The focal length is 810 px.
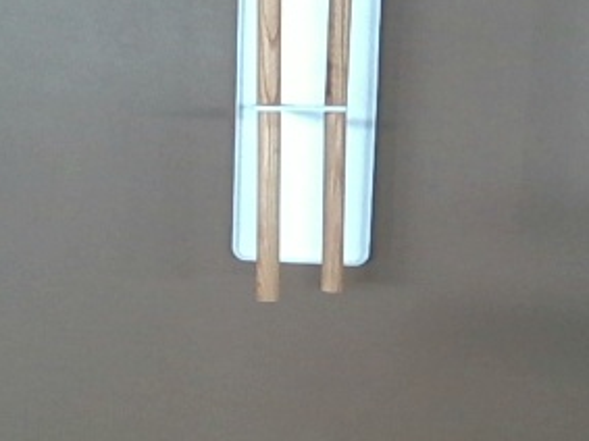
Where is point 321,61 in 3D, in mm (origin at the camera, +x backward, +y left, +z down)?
(-584, -20, -115)

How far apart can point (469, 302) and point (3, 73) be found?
402 millimetres

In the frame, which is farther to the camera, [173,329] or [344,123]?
[173,329]

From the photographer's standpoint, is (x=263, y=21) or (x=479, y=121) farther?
(x=479, y=121)

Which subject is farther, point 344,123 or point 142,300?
point 142,300

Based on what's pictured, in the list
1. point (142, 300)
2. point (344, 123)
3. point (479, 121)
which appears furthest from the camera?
point (142, 300)

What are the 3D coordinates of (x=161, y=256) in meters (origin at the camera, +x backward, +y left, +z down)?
(-0.642, 0.104, 0.029)

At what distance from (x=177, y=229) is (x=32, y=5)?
0.665ft

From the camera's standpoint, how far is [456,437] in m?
0.65

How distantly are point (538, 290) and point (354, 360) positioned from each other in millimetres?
155

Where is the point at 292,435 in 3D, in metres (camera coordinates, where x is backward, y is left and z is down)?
(-0.656, 0.001, 0.175)

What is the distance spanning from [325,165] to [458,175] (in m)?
0.14

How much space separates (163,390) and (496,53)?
37.3 cm

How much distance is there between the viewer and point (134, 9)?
0.61 m

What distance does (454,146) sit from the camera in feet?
2.01

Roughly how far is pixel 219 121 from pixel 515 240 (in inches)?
9.68

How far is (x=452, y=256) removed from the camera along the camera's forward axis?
0.62 metres

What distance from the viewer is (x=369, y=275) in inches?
24.88

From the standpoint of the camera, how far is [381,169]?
619mm

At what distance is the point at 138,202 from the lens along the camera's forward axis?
63.7cm

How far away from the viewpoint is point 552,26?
0.59 m

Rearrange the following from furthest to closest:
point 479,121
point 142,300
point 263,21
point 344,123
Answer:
point 142,300, point 479,121, point 344,123, point 263,21

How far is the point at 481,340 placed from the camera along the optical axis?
0.63m
